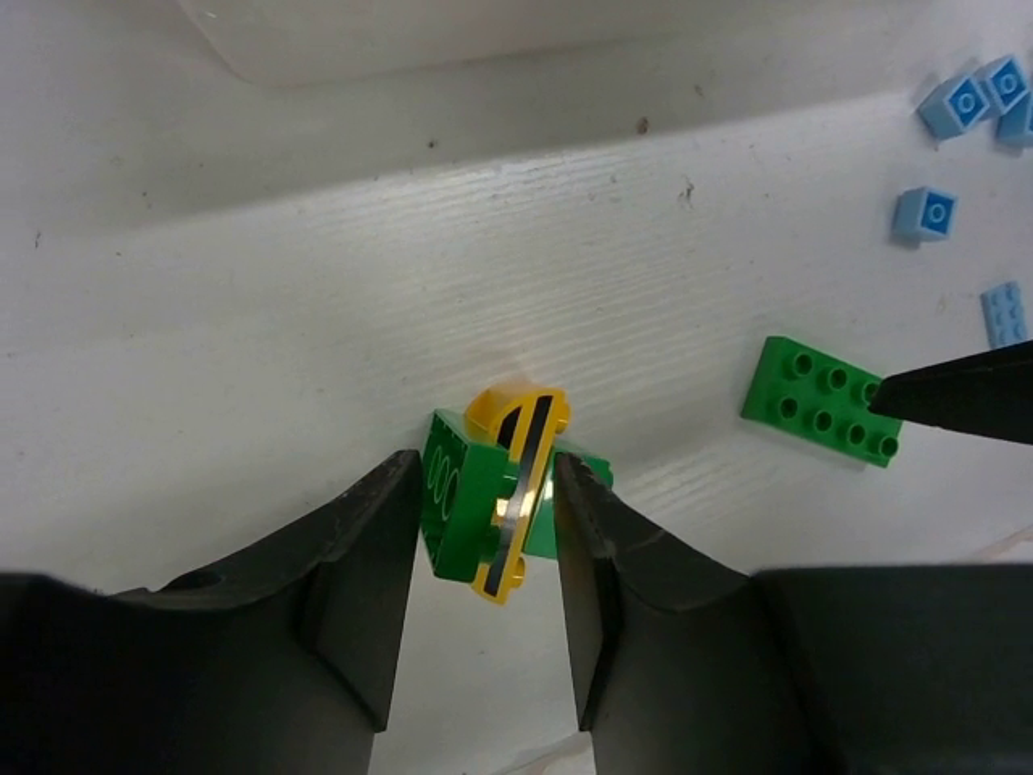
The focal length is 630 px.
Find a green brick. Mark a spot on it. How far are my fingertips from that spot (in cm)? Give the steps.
Where the fingertips would meet: pixel (494, 465), depth ≈ 14.9 cm
Green brick: pixel (804, 394), depth ≈ 22.2 cm
Forward = object depth - fingertip depth = 22.2 - 14.9 = 7.3 cm
Right of the fingertips ≈ 10.7 cm
Down from the fingertips ≈ -1.7 cm
Distance = √(forward² + right² + down²) = √(7.3² + 10.7² + (-1.7)²) = 13.1 cm
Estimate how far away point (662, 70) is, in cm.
20.6
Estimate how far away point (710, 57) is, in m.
0.21
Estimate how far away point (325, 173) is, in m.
0.18
